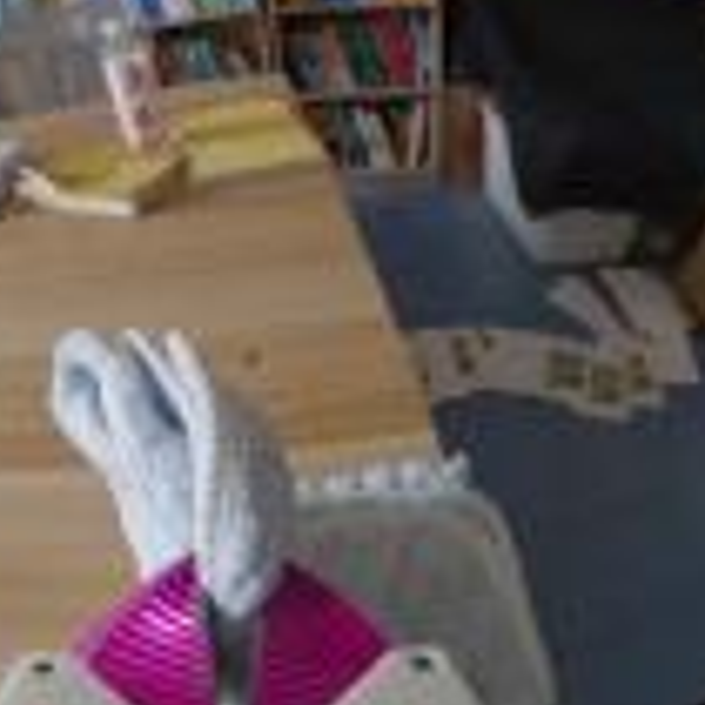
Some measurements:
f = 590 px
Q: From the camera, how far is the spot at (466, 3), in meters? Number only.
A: 1.6
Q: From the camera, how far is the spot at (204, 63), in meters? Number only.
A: 1.8
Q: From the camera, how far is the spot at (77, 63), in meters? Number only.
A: 1.3
